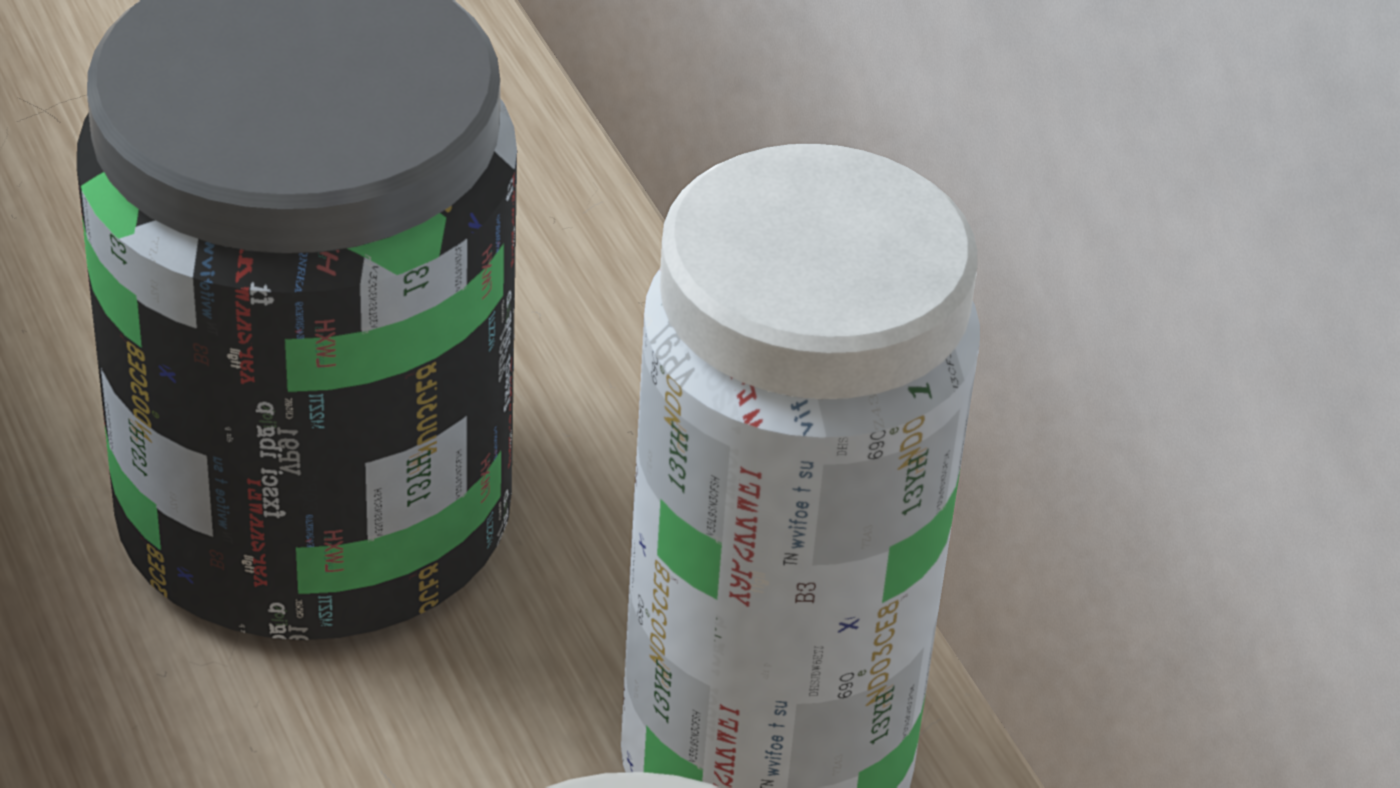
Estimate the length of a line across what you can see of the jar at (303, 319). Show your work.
Actual span: about 8.6 cm
Endpoints: (93, 319), (514, 319)
Span in the image = 514 - 93 = 421 px
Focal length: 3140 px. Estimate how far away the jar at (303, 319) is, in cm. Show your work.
Distance from the camera = focal length * actual span / span in the image = 3140 * 8.6 / 421 = 64.1 cm
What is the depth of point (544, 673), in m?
0.678
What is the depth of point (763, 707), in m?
0.603
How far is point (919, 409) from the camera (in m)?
0.558
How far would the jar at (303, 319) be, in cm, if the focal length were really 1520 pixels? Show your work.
Distance from the camera = focal length * actual span / span in the image = 1520 * 8.6 / 421 = 31.0 cm
